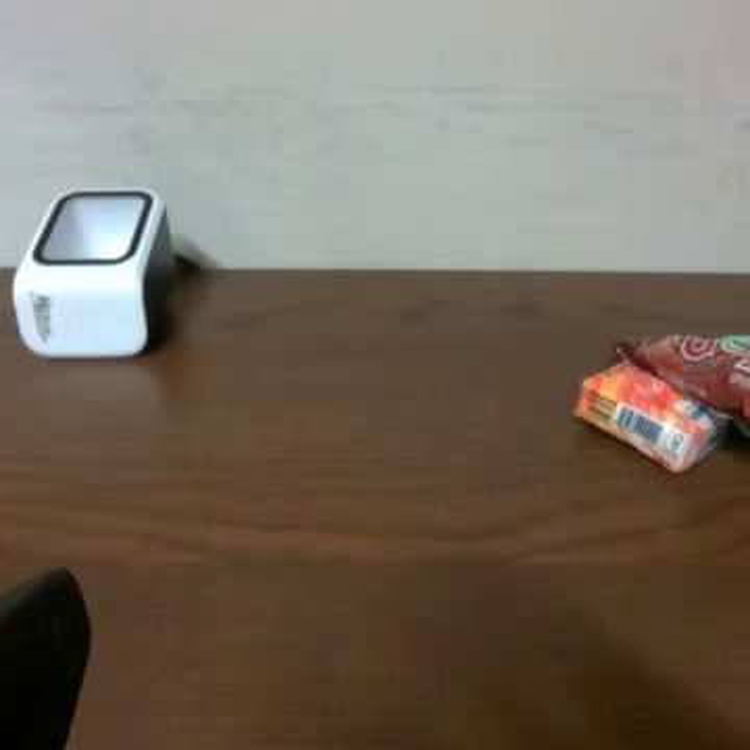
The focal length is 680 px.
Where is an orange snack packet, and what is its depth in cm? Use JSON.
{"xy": [632, 405], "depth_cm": 38.7}
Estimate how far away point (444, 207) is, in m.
0.596
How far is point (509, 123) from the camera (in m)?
0.561
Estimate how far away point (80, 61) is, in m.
0.536
